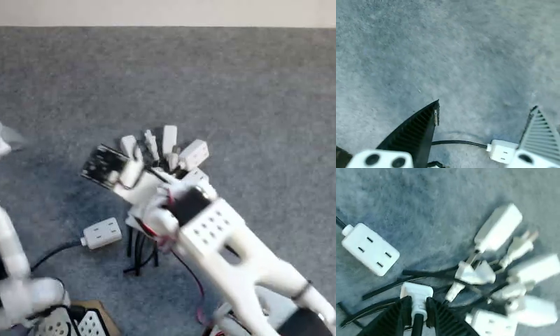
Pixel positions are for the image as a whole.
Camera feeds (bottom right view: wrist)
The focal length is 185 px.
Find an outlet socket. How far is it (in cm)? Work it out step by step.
Pixel: (371, 249)
Opposite edges: (345, 227), (391, 266)
Apparent size = sqrt((391 - 345)**2 + (266 - 227)**2) = 60 px
Actual size ~ 5.6 cm
Depth = focal length * actual size / apparent size = 185 * 5.6 / 60 = 17.3 cm
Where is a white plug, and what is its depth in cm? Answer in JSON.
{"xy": [416, 294], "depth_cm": 13.7}
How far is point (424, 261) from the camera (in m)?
0.205
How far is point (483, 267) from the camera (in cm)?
19.6
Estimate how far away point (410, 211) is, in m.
0.202
